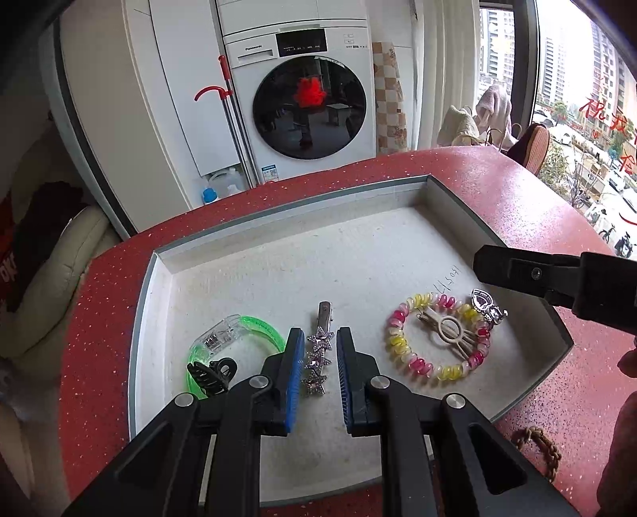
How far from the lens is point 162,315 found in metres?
0.18

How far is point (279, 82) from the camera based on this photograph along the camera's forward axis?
0.76 meters

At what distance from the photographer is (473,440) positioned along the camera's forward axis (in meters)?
0.05

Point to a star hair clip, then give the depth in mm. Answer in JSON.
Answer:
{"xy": [319, 354], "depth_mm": 147}

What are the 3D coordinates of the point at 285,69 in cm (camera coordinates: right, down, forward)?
(-14.2, -80.1, 71.8)

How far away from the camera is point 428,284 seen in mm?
180

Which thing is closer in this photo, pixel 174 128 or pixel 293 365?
pixel 293 365

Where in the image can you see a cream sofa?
(44, 271)

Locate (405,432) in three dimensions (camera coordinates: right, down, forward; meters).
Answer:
(0.023, 0.044, 0.054)

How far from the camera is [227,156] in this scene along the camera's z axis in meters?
0.97

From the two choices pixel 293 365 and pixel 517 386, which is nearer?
pixel 293 365

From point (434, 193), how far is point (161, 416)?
0.880 feet

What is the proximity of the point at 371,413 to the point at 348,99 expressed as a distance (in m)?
1.15

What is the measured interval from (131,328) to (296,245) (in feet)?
0.62

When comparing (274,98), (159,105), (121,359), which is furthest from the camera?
(274,98)

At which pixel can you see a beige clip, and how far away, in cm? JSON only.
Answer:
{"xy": [449, 330], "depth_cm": 14.7}

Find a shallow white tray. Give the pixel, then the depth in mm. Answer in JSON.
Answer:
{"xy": [279, 247], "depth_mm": 226}

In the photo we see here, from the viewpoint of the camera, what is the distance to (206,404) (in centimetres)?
6.9

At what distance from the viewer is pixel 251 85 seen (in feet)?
2.41

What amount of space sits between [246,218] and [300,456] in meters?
0.19

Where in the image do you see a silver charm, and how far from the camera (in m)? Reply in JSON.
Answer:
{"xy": [487, 308], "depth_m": 0.151}

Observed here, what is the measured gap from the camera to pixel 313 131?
0.96m

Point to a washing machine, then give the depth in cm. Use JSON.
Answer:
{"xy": [311, 100], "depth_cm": 84.6}
